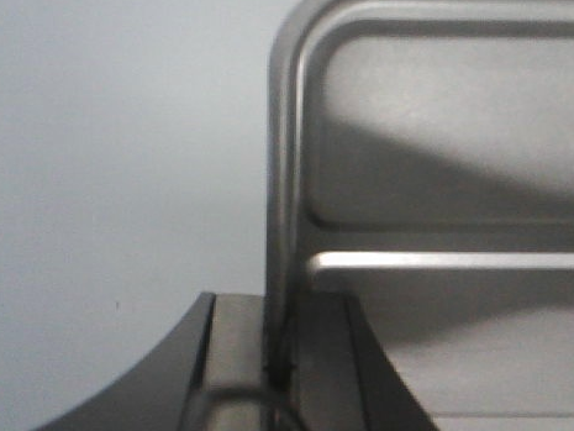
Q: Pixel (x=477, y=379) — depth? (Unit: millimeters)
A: 149 mm
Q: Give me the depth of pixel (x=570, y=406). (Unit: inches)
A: 6.2 in
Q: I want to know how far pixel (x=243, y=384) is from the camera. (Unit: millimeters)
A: 99 mm
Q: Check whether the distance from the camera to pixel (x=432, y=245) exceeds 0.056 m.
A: yes
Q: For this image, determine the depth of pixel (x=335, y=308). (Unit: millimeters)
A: 116 mm
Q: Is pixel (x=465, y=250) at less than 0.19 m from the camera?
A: yes
